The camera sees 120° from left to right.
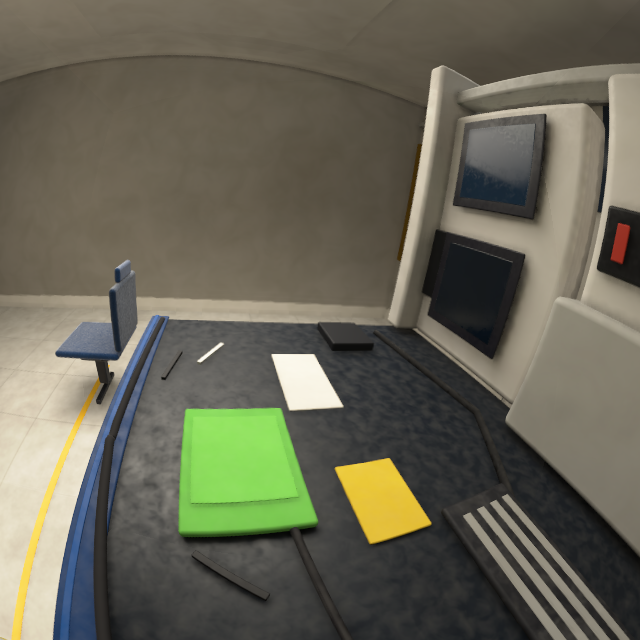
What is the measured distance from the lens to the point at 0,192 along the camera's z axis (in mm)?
2127

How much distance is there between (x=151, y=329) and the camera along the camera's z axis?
1.342 meters

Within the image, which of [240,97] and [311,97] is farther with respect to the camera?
[311,97]

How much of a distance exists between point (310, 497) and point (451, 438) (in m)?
0.568

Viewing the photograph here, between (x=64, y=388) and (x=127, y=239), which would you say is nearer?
(x=64, y=388)

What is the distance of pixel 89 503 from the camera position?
48.0 cm

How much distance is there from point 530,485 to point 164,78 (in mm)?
4466

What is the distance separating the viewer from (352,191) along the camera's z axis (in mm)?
3627

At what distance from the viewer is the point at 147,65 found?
225.7cm

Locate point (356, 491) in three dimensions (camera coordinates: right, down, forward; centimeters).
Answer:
(9.6, 44.9, 71.1)

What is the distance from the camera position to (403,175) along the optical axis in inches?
146.37

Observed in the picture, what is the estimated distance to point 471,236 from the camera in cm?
141.1

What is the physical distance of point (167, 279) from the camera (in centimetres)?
338.5

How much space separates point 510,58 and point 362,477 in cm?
317.7

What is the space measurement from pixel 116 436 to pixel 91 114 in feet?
12.420

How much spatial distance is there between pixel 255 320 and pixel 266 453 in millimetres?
3019

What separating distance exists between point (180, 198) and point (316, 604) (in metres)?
3.663

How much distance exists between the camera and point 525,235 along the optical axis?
1.086m

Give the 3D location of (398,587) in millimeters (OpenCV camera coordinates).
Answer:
(167, 569, 459)

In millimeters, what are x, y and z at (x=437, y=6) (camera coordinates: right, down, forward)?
(841, -2245, 1234)

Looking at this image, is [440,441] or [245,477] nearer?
[245,477]

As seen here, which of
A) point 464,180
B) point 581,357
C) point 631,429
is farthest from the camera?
point 464,180

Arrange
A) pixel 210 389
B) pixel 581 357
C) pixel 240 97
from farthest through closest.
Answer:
pixel 240 97 → pixel 210 389 → pixel 581 357
